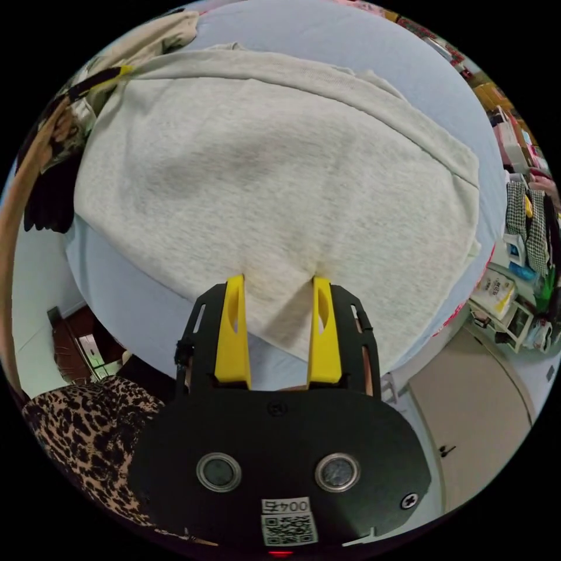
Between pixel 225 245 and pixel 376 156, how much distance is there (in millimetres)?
177

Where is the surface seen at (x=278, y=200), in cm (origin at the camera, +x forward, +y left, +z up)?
(14.0, 0.2, 8.1)

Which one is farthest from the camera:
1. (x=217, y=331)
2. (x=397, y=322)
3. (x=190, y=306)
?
(x=190, y=306)

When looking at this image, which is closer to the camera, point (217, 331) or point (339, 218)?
point (217, 331)

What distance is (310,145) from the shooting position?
110 millimetres

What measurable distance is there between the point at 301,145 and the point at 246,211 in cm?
8.2

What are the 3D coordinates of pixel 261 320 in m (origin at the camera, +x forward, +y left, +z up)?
(0.192, 0.023, -0.041)

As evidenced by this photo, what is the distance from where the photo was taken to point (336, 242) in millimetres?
149

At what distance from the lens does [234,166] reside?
127 millimetres

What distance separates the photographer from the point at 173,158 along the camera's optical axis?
121mm

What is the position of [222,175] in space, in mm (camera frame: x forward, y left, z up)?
(133, 56, 109)

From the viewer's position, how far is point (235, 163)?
0.12m

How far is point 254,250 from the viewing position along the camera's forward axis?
16.3 centimetres

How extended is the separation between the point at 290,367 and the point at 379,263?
21.2 centimetres

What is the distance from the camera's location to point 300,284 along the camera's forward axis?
17.3 cm

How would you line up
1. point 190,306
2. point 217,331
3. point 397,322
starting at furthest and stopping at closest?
point 190,306 > point 397,322 > point 217,331

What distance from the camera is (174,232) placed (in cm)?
16.1

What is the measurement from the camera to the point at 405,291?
0.15m

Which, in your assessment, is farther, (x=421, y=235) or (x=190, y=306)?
(x=190, y=306)

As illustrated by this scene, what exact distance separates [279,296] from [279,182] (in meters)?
0.12

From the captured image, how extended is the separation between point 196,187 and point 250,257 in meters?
0.10

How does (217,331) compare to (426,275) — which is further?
(426,275)

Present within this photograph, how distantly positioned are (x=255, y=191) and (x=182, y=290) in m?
0.15
